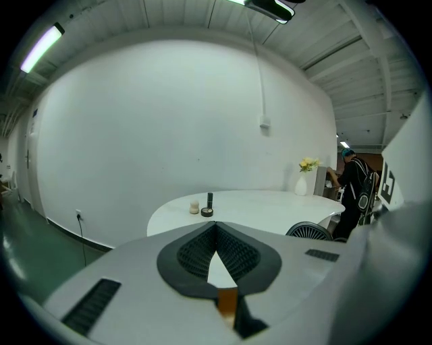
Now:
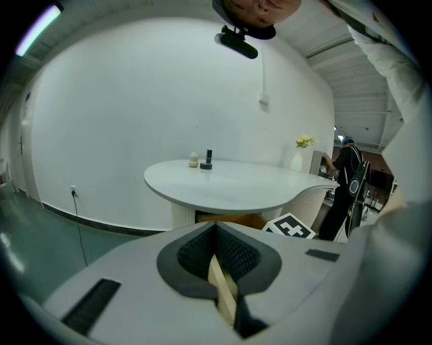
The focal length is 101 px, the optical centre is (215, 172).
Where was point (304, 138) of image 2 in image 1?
[307, 161]
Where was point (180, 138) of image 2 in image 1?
[181, 170]
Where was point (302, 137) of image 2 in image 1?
[305, 161]
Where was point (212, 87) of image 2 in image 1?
[212, 115]
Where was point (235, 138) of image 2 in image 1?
[237, 167]
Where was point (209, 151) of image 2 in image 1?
[210, 195]
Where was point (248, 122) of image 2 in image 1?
[249, 149]
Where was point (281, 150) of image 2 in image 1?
[284, 173]
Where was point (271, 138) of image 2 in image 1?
[274, 162]
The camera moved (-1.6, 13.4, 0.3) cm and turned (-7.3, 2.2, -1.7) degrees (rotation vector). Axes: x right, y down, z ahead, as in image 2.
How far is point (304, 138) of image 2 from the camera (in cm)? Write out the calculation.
In image 1: (307, 161)
Lens distortion: too large to triangulate
Estimated depth ≈ 64.1 cm
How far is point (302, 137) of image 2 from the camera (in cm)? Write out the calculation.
In image 1: (305, 161)
Lens distortion: too large to triangulate
Estimated depth ≈ 65.9 cm
